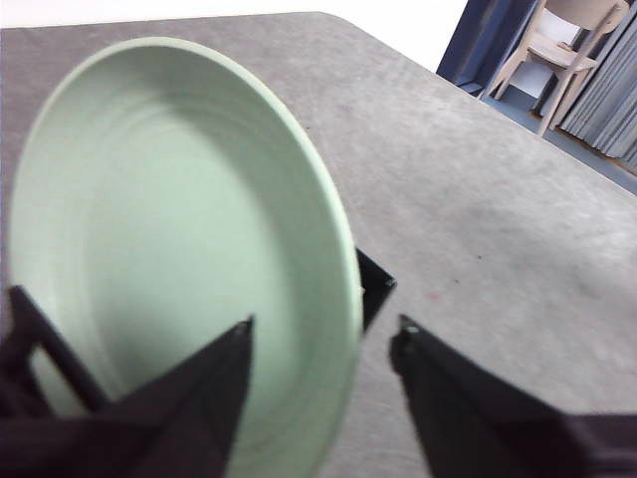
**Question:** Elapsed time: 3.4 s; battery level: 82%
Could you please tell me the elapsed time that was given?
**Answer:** The elapsed time given is 3.4 s.

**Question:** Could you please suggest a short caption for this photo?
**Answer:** Tilted dish near a gripper

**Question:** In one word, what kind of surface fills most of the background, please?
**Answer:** Tabletop

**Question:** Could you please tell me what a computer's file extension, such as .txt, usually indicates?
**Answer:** A file extension usually indicates the type or format of the file.

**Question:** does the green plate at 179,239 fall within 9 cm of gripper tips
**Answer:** no

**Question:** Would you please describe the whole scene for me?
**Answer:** A pale green round dish stands tilted on its side above a grey surface, with dark, blurry gripper fingers in the foreground. A small black object is partly visible behind the dish. In the top right corner, there is a light wooden chair beside some grey, curtain-like folds.

